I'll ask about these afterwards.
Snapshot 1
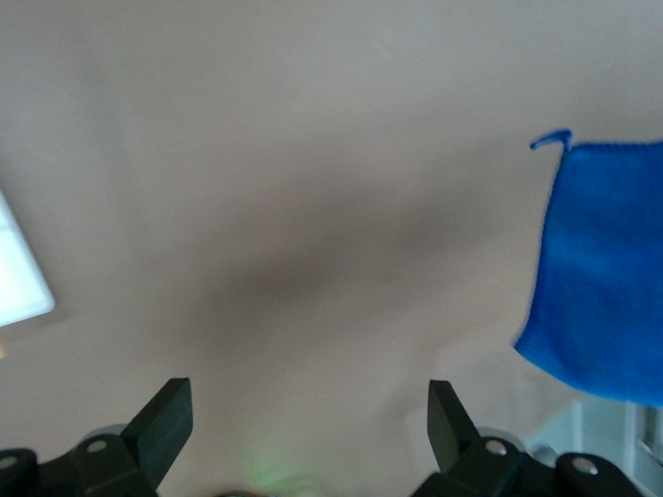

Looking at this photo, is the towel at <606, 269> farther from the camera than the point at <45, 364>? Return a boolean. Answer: false
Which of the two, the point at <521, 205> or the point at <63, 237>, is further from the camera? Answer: It would be the point at <521, 205>.
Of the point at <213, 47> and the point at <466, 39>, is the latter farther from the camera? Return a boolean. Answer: true
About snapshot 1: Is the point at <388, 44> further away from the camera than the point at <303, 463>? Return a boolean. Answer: false
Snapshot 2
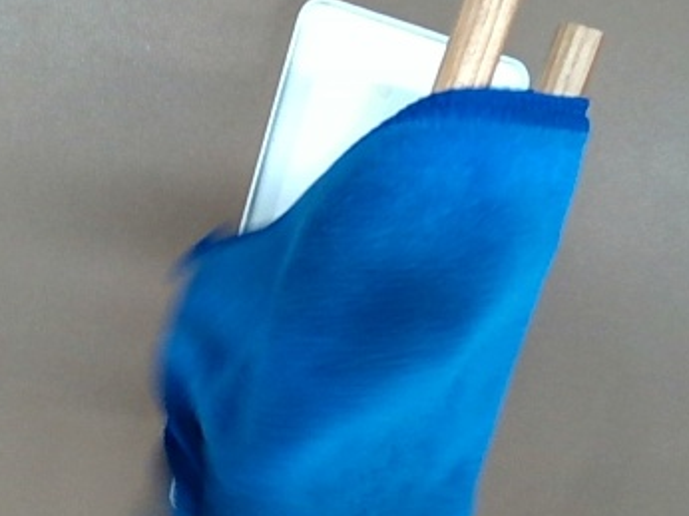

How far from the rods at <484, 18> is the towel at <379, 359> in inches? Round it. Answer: Around 4 inches.
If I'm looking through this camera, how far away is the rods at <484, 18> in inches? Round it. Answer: 8 inches, roughly.
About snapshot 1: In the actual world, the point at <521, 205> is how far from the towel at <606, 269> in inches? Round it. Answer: It's about 20 inches.
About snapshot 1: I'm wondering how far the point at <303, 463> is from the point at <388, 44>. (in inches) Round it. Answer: Just about 26 inches.
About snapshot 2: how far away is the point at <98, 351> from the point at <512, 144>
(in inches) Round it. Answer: approx 9 inches
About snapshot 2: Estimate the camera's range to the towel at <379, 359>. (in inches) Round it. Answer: 6 inches.
